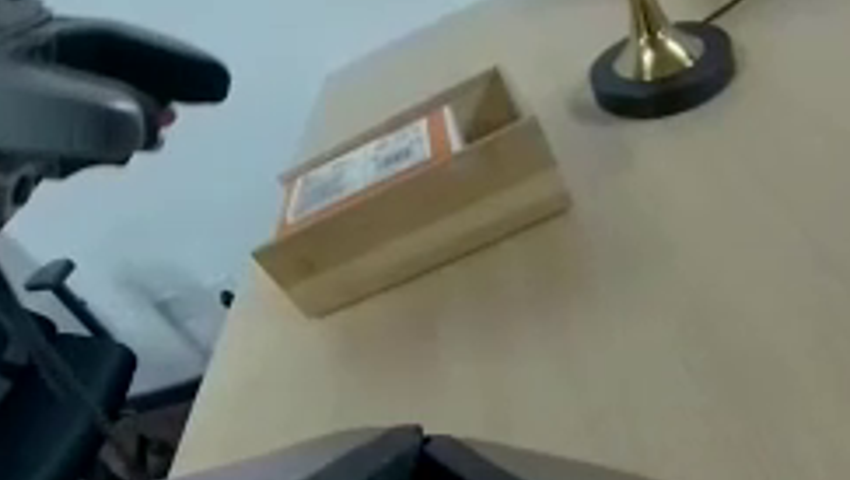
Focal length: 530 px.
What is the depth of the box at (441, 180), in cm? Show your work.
Real size ≈ 22.6 cm
Endpoints: (263, 265), (541, 133)
Size in the image = √((541 − 263)² + (265 − 133)²) = 308 px
Distance from the camera = focal length × real size ÷ size in the image = 530 × 22.6 ÷ 308 = 38.9 cm
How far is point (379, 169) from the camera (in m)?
0.39
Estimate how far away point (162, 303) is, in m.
1.36
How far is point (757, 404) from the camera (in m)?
0.22
